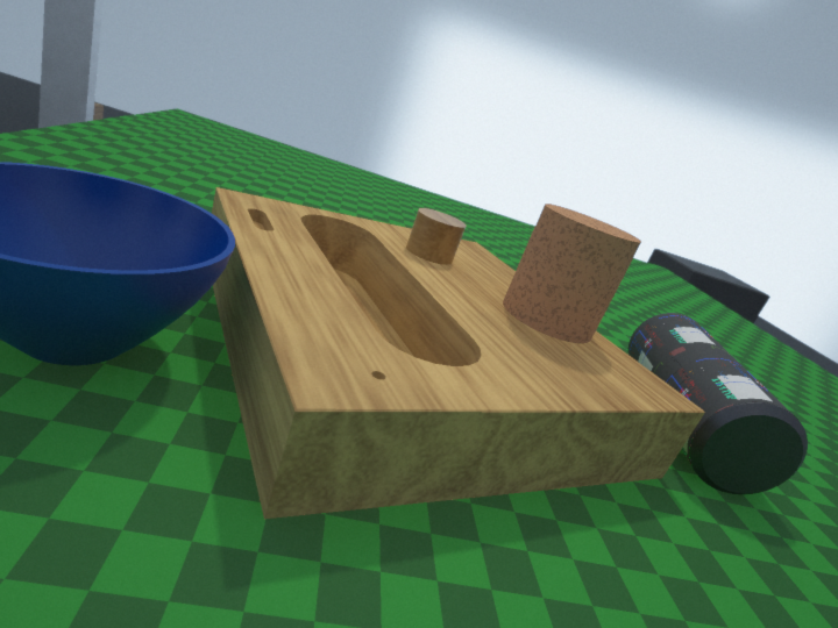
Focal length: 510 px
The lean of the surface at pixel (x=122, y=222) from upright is 27°.
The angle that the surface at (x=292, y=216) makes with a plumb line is 90°.
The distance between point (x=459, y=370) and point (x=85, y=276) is 12.5 centimetres.
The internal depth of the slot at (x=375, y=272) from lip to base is 3.4 centimetres.
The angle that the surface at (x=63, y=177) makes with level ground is 80°.
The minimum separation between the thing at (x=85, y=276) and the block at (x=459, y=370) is 0.9 centimetres.
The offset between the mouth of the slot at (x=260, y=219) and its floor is 0.7 centimetres.
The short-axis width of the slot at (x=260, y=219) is 1.0 centimetres.
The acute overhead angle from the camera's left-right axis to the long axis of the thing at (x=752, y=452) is 82°.
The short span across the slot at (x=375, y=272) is 4.8 centimetres.
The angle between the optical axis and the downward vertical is 68°.
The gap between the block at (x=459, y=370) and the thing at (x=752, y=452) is 1.0 centimetres.
